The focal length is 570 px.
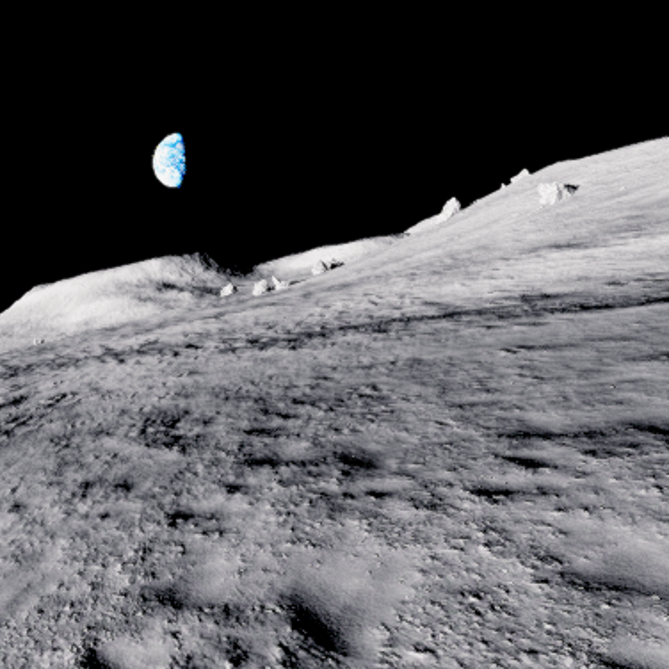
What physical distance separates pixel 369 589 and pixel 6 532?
6060 mm

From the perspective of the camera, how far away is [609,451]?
7864 millimetres

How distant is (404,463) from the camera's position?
847cm

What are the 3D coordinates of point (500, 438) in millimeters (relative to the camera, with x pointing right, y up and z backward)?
(2418, -1615, -8951)

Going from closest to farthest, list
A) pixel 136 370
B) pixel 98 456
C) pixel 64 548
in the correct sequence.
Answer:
1. pixel 64 548
2. pixel 98 456
3. pixel 136 370

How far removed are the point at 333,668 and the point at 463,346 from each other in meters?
13.9

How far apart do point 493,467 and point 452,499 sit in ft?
3.59

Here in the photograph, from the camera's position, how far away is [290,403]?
45.2 ft

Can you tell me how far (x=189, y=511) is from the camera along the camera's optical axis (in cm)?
776

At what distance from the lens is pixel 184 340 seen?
39.7m

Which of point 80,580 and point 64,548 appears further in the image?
point 64,548

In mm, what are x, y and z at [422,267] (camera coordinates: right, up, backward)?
(7101, 5411, -51601)

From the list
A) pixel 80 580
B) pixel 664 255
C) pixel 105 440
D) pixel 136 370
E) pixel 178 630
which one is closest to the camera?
pixel 178 630

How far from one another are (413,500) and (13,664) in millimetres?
4740

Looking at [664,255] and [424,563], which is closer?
[424,563]

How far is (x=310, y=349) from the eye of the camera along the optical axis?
22881mm

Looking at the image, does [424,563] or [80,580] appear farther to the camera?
[80,580]

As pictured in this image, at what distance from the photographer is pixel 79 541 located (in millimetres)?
7205

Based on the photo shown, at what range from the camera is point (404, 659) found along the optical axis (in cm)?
425

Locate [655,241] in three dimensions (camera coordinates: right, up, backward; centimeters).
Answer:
(1662, 467, -3416)

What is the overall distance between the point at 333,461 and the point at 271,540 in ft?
8.55

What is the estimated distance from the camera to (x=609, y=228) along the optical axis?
138 feet

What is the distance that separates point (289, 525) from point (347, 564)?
131cm
